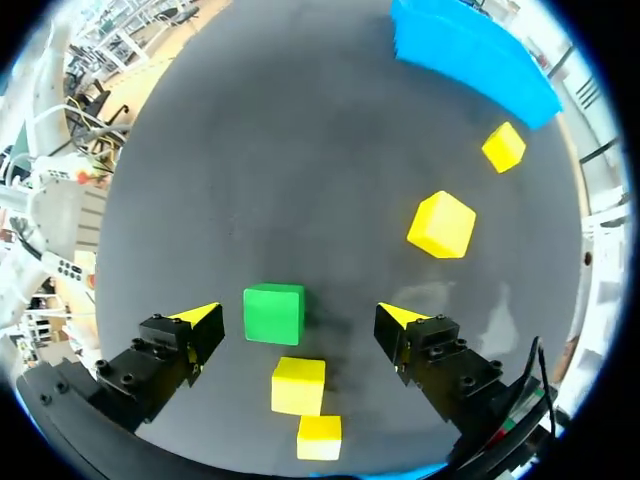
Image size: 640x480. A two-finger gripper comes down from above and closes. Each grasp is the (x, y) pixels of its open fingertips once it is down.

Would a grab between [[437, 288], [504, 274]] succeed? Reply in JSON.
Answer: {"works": false, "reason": "misses"}

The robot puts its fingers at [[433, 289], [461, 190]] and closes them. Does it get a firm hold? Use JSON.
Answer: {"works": true}

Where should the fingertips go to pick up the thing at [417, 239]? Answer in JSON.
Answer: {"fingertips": [[409, 276], [441, 178]]}

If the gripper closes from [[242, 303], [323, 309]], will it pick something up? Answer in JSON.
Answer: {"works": true}

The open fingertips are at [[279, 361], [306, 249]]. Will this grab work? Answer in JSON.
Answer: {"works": false, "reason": "blocked"}

